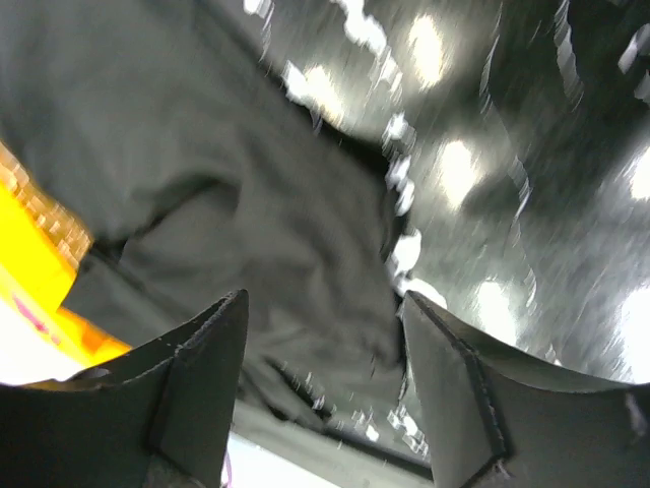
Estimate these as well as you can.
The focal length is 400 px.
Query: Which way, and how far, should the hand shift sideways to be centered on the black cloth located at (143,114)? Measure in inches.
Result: Left by 4.2 in
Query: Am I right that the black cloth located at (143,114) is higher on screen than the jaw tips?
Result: Yes
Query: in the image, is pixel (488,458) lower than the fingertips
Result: Yes
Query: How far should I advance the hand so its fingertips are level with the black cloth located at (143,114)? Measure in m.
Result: About 0.130 m
